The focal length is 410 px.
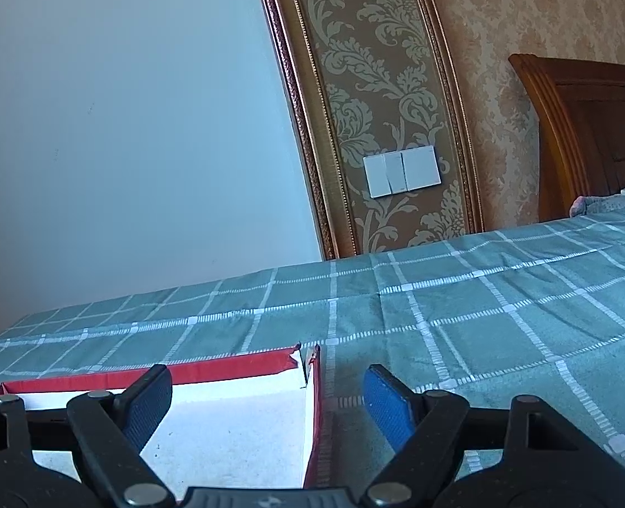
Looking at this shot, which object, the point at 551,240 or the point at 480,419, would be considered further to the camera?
the point at 551,240

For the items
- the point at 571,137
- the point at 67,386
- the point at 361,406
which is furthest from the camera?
the point at 571,137

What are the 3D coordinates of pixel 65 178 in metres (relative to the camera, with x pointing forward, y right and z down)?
(0.801, -0.545, -0.177)

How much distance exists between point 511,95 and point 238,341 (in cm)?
97.2

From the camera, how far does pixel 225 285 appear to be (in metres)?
0.634

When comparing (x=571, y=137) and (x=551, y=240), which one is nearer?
(x=551, y=240)

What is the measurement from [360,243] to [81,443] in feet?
2.747

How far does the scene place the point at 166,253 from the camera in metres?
0.868

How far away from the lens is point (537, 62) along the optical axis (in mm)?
921

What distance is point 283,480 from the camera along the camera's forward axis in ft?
0.712

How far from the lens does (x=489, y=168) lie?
984 mm

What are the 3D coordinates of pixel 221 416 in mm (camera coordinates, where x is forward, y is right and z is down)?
(289, -66, 122)

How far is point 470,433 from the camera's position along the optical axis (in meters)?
0.084

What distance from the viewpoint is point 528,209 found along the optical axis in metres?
1.029

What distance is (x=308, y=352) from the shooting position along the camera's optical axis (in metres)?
0.306

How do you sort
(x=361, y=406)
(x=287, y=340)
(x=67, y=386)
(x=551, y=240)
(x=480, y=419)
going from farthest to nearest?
(x=551, y=240) → (x=287, y=340) → (x=67, y=386) → (x=361, y=406) → (x=480, y=419)

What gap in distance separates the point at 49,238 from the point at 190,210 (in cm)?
34.5

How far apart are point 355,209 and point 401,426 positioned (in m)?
0.791

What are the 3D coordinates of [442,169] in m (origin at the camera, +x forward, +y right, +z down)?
(0.901, 0.297, -0.193)

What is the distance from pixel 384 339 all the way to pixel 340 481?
0.573 ft

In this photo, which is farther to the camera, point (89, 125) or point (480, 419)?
point (89, 125)

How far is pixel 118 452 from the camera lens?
0.202 ft

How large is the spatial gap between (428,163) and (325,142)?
0.241 meters
